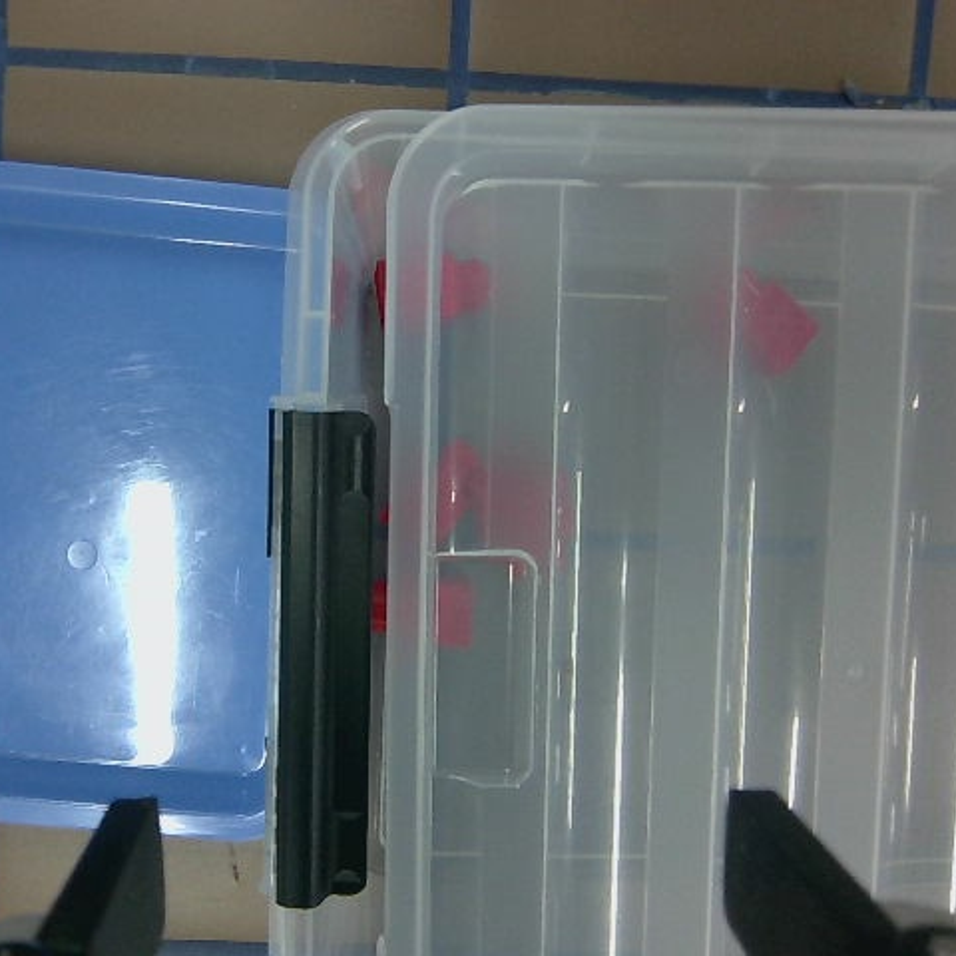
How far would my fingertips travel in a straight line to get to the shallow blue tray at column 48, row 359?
0.390 metres.
